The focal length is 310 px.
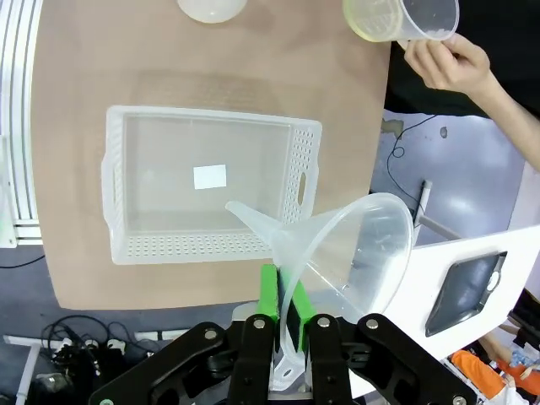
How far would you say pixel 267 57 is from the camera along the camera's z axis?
17.01 inches

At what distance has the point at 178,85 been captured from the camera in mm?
403

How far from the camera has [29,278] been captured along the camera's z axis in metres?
1.209

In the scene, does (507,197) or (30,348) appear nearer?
(30,348)

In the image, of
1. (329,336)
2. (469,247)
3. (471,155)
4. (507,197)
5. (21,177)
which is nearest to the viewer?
(329,336)

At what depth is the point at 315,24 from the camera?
43.4 centimetres

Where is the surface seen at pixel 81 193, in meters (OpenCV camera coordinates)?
(-0.290, -0.021, 0.401)

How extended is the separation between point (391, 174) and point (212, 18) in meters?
1.621

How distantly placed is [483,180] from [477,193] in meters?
0.139

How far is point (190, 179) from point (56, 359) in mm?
1679

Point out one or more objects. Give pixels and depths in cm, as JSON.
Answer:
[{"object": "funnel", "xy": [354, 253], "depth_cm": 18.5}]

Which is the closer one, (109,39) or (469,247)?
(109,39)

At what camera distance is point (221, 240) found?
0.489 meters

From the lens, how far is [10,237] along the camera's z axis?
46.8 centimetres

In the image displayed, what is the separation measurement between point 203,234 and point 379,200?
387mm

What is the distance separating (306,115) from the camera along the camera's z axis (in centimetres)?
48.8

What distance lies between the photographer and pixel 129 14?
13.31 inches

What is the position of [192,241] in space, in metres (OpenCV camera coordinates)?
(-0.126, 0.053, 0.469)
